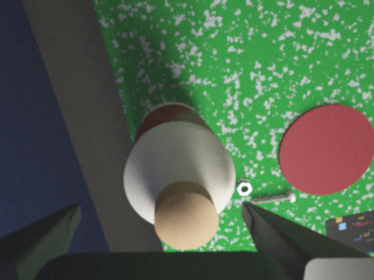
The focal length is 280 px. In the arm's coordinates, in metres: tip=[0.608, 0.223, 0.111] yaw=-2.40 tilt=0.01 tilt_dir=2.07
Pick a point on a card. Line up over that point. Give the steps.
Card: at (371, 228)
Where the gripper would land: (160, 179)
Error right in the picture ≈ 0.230 m
Error up in the picture ≈ -0.100 m
Picture right, in the arm's axes = (cos(yaw), sin(yaw)) = (cos(-2.40), sin(-2.40)) = (-0.737, -0.675)
Picture up, in the arm's axes = (-sin(yaw), cos(yaw)) = (0.675, -0.737)
Move = error right · picture right + error up · picture up = 0.230 · (-0.737, -0.675) + (-0.100) · (0.675, -0.737) = (-0.237, -0.082) m
Goal = tip + move = (0.608, 0.223) + (-0.237, -0.082) = (0.371, 0.141) m
Length of the move = √((-0.237)² + (-0.082)²) = 0.251 m
Lined up to begin with (within 0.02 m)? 0.251 ≥ 0.02, so no
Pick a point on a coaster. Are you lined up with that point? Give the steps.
Coaster: at (326, 149)
Where the gripper would land: (160, 179)
Error right in the picture ≈ 0.165 m
Error up in the picture ≈ -0.008 m (measured parallel to the ground, though from here the point appears above the landing spot)
Picture right, in the arm's axes = (cos(yaw), sin(yaw)) = (cos(-2.40), sin(-2.40)) = (-0.737, -0.675)
Picture up, in the arm's axes = (-sin(yaw), cos(yaw)) = (0.675, -0.737)
Move = error right · picture right + error up · picture up = 0.165 · (-0.737, -0.675) + (-0.008) · (0.675, -0.737) = (-0.127, -0.105) m
Goal = tip + move = (0.608, 0.223) + (-0.127, -0.105) = (0.481, 0.118) m
Length of the move = √((-0.127)² + (-0.105)²) = 0.165 m
Lined up (within 0.02 m)? 0.165 ≥ 0.02, so no
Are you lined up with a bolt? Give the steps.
Bolt: at (276, 197)
Where the gripper would land: (160, 179)
Error right in the picture ≈ 0.119 m
Error up in the picture ≈ -0.058 m
Picture right, in the arm's axes = (cos(yaw), sin(yaw)) = (cos(-2.40), sin(-2.40)) = (-0.737, -0.675)
Picture up, in the arm's axes = (-sin(yaw), cos(yaw)) = (0.675, -0.737)
Move = error right · picture right + error up · picture up = 0.119 · (-0.737, -0.675) + (-0.058) · (0.675, -0.737) = (-0.127, -0.038) m
Goal = tip + move = (0.608, 0.223) + (-0.127, -0.038) = (0.481, 0.185) m
Length of the move = √((-0.127)² + (-0.038)²) = 0.133 m
Lined up (within 0.02 m)? 0.133 ≥ 0.02, so no
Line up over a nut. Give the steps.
Nut: at (245, 190)
Where the gripper would land: (160, 179)
Error right in the picture ≈ 0.089 m
Error up in the picture ≈ -0.051 m
Picture right, in the arm's axes = (cos(yaw), sin(yaw)) = (cos(-2.40), sin(-2.40)) = (-0.737, -0.675)
Picture up, in the arm's axes = (-sin(yaw), cos(yaw)) = (0.675, -0.737)
Move = error right · picture right + error up · picture up = 0.089 · (-0.737, -0.675) + (-0.051) · (0.675, -0.737) = (-0.100, -0.022) m
Goal = tip + move = (0.608, 0.223) + (-0.100, -0.022) = (0.508, 0.201) m
Length of the move = √((-0.100)² + (-0.022)²) = 0.102 m
Lined up to begin with (within 0.02 m)? 0.102 ≥ 0.02, so no
